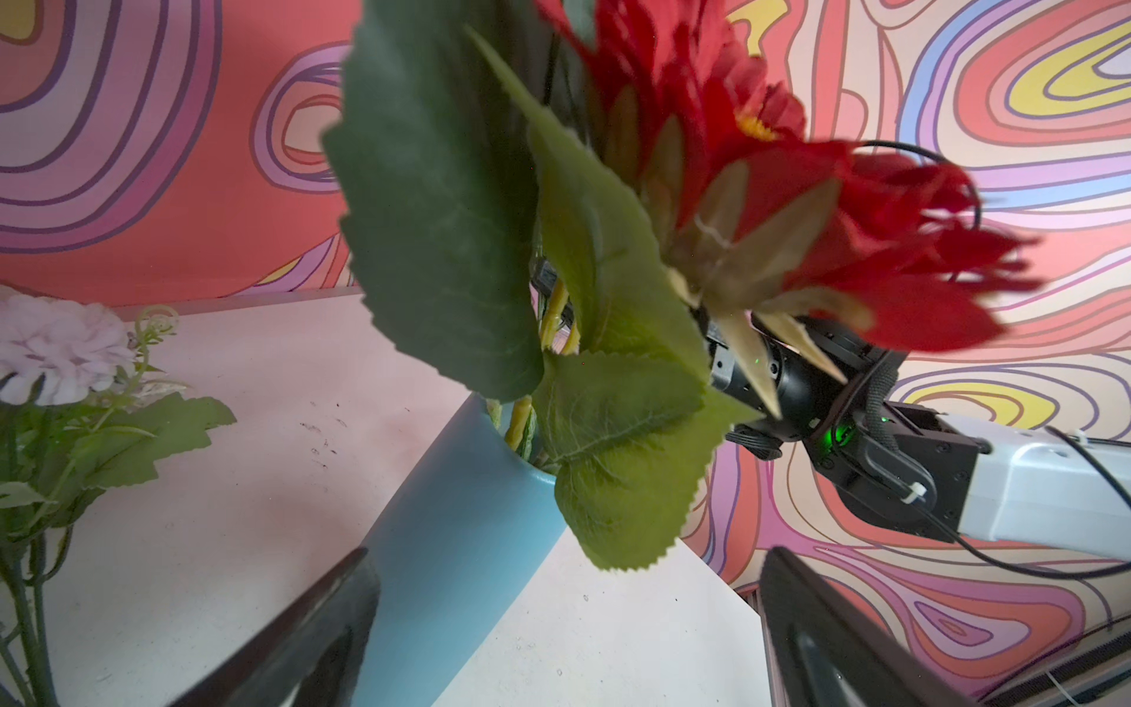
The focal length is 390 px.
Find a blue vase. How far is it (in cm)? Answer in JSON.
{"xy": [469, 526], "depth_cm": 17.0}
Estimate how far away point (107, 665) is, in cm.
20.0
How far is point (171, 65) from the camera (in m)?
0.293
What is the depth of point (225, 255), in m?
0.407
